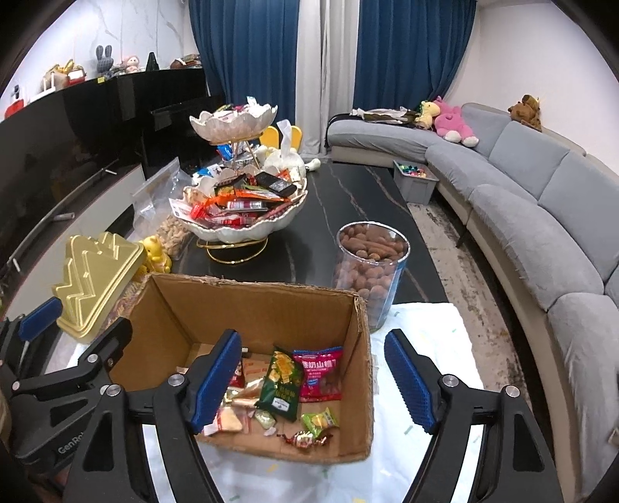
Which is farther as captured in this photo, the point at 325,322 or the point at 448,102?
the point at 448,102

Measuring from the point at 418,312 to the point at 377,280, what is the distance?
15.4cm

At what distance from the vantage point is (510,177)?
1.143 meters

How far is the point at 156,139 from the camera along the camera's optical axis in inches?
48.98

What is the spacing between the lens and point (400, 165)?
5.246 feet

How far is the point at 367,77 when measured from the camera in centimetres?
178.4

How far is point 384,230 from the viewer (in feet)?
1.081

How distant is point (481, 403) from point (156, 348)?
30.5 centimetres

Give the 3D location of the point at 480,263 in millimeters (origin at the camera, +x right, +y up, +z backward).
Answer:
(913, 17, -1075)

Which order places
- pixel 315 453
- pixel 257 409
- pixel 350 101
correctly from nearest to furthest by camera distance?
pixel 315 453 → pixel 257 409 → pixel 350 101

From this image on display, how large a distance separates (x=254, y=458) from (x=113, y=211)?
1503 mm

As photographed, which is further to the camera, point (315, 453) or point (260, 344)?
point (260, 344)

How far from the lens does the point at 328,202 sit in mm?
657

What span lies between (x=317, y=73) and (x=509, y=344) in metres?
2.538

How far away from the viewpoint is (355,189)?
73.1 cm

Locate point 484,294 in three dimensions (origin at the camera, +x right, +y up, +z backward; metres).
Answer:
(0.812, -0.134, -0.916)

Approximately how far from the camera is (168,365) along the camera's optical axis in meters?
0.251

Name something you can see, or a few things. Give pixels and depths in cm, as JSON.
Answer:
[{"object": "open brown cardboard box", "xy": [252, 306], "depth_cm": 24.0}]
